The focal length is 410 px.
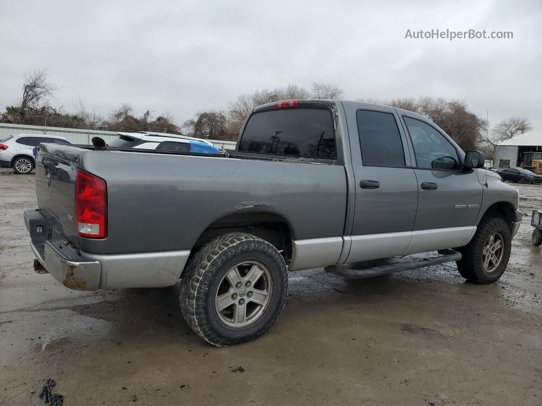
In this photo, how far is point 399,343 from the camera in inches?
132

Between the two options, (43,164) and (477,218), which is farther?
(477,218)

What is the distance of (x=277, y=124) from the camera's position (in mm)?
4230

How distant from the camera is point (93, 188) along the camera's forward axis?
8.23 feet

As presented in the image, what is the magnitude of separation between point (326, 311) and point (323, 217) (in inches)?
43.9

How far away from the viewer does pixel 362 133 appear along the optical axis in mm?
3785

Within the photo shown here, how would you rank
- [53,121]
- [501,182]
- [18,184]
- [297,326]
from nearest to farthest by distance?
[297,326], [501,182], [18,184], [53,121]

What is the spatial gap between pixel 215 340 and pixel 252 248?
2.37 feet

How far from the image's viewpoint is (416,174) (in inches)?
160

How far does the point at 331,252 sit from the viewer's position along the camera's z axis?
354cm

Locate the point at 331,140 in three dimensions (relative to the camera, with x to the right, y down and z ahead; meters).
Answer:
(0.55, -0.56, 3.71)

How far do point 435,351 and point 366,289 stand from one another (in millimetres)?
1535

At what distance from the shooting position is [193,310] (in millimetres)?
2889

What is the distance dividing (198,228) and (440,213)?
2667mm

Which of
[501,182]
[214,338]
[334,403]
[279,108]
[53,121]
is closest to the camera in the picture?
[334,403]

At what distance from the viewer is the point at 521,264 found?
6195mm

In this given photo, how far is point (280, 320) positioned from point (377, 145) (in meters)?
1.87

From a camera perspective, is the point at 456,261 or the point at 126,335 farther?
the point at 456,261

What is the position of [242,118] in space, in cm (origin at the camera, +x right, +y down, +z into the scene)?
(-266, -791, 3819)

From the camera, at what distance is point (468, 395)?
8.76 ft

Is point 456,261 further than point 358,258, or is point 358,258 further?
point 456,261

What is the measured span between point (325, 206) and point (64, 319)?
2405 mm

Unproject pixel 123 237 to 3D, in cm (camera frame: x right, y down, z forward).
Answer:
(-94, 22, 261)
